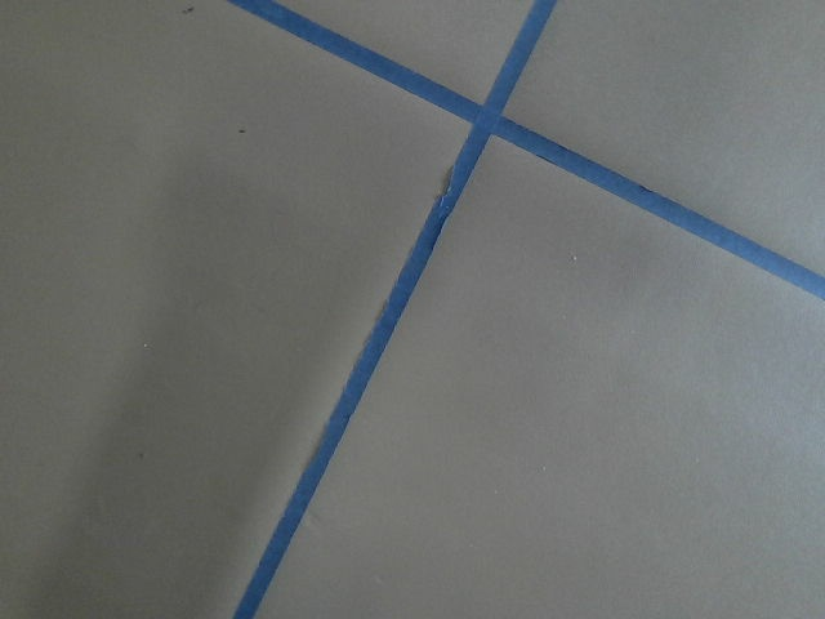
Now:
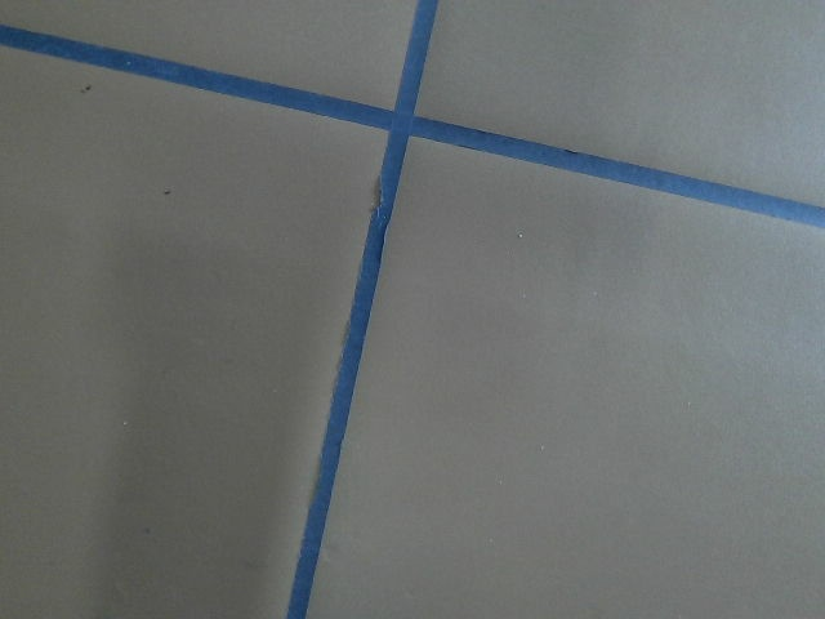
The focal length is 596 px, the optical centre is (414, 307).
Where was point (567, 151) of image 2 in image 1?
[641, 187]
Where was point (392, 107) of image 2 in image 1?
[482, 102]
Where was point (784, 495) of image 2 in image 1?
[765, 572]
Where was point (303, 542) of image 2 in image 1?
[289, 503]
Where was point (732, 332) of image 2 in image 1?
[756, 402]
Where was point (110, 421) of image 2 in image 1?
[131, 339]
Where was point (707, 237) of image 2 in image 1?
[754, 304]
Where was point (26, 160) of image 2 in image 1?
[112, 65]
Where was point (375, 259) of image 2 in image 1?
[428, 246]
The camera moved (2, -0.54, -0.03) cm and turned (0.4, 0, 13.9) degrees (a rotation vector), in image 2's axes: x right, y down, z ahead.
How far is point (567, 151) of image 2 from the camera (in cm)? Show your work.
Same point in image 1: (641, 187)
Lens distortion: small
Corrected for the turn = (641, 187) rotated by (-0.4, 0, -13.9) degrees = (606, 140)
Disparity in x = 606 − 567 = 39 px
Pixels from centre = 606 − 414 = 192 px
Depth = (focal length × move right − pixels from centre × move ahead) ÷ disparity = (596 × 2 − 192 × (-0.03)) ÷ 39 = (1192 − (-5.76)) ÷ 39 = 1197.76 ÷ 39 = 30.7 cm
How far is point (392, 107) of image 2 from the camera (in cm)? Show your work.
Same point in image 1: (482, 102)
Lens distortion: small
Corrected for the turn = (482, 102) rotated by (-0.4, 0, -13.9) degrees = (431, 96)
Disparity in x = 431 − 392 = 39 px
Pixels from centre = 431 − 414 = 17 px
Depth = (focal length × move right − pixels from centre × move ahead) ÷ disparity = (596 × 2 − 17 × (-0.03)) ÷ 39 = (1192 − (-0.51)) ÷ 39 = 1192.51 ÷ 39 = 30.6 cm
